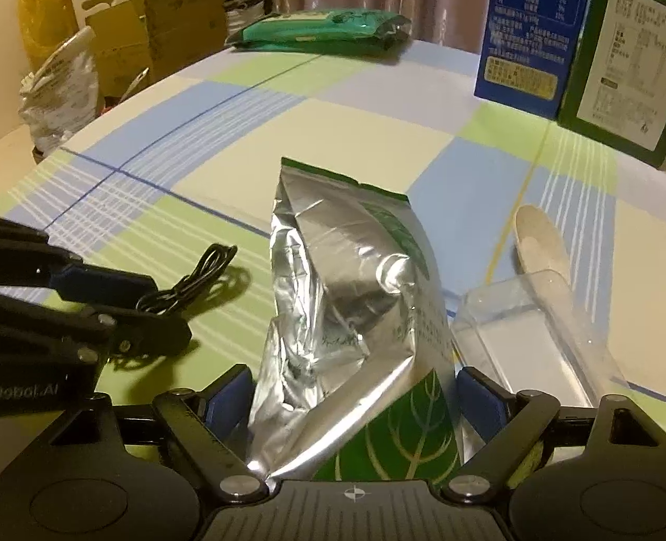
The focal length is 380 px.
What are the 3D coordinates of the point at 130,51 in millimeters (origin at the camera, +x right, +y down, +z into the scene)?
(-567, -605, 855)

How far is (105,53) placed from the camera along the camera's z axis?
867 mm

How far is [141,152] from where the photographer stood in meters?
0.30

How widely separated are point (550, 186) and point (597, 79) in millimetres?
148

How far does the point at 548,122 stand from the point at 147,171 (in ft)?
1.23

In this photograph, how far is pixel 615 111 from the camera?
28.4cm

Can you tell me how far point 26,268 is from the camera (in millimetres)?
134

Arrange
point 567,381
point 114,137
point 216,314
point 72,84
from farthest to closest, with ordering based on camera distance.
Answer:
point 72,84, point 114,137, point 216,314, point 567,381

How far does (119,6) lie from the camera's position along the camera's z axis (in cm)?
77.3

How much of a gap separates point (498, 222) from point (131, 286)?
21.0 centimetres

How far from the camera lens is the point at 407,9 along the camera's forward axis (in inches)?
43.37

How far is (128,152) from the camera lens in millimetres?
299

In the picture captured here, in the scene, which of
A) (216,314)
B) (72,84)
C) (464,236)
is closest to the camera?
(216,314)

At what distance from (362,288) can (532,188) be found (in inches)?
7.93

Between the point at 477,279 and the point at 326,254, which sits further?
the point at 477,279

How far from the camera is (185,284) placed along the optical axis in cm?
18.5

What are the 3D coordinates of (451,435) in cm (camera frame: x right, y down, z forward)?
(3.5, 4.9, 10.6)

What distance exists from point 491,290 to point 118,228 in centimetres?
23.1

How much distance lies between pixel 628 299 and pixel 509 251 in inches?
3.25

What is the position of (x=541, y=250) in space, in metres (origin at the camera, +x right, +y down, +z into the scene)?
(0.113, -0.011, 0.192)

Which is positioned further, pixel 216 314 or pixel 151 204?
pixel 151 204

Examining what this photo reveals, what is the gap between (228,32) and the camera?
3.756ft

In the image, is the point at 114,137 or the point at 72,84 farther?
the point at 72,84
